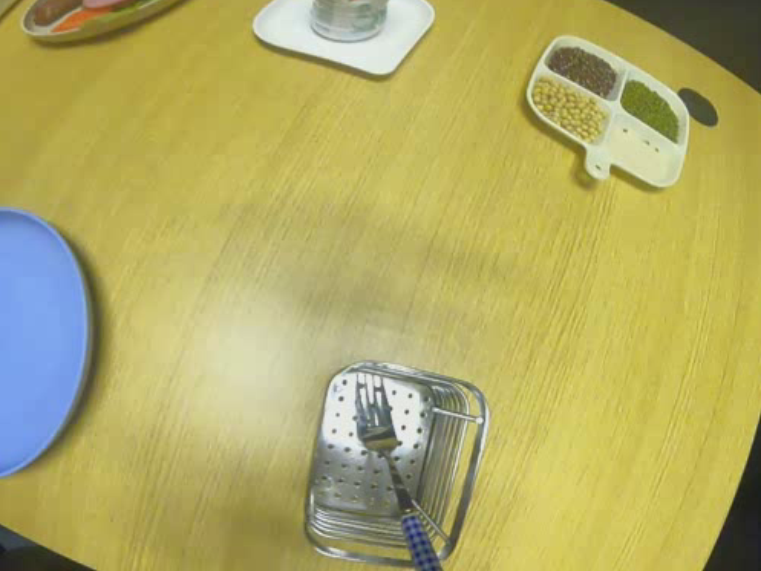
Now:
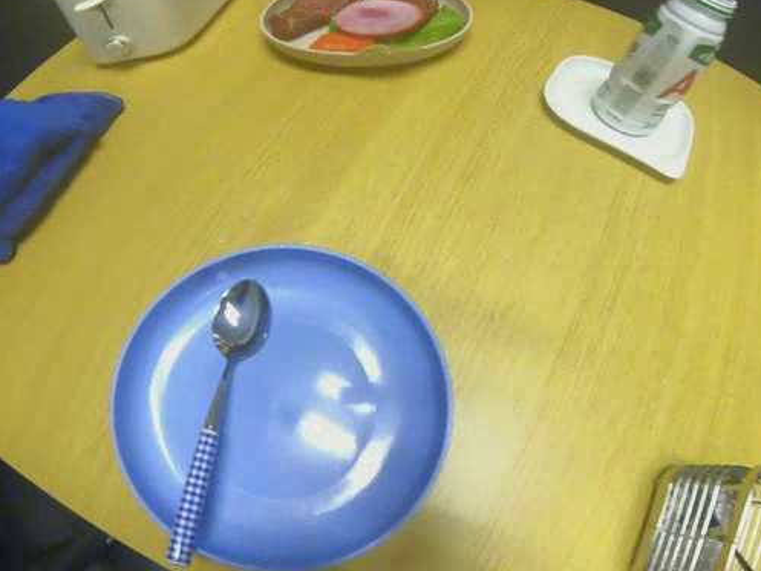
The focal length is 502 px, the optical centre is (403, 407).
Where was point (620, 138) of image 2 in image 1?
[331, 46]
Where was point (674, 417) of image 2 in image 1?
[347, 318]
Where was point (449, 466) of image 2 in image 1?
[111, 385]
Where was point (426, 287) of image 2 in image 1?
[99, 222]
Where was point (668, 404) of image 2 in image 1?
[339, 306]
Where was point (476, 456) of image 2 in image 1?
[134, 374]
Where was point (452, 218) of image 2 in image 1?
[132, 154]
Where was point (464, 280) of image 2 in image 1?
[131, 210]
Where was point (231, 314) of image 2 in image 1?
out of view
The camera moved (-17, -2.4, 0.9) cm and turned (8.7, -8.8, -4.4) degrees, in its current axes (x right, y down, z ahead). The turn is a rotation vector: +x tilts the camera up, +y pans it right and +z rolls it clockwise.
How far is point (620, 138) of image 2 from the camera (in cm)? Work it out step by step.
Match in image 1: (331, 46)
Lens distortion: too large to triangulate
Depth by eye ≈ 34.1 cm
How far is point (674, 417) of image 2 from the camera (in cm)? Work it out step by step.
Match in image 1: (347, 318)
Lens distortion: too large to triangulate
Depth by eye ≈ 30.9 cm
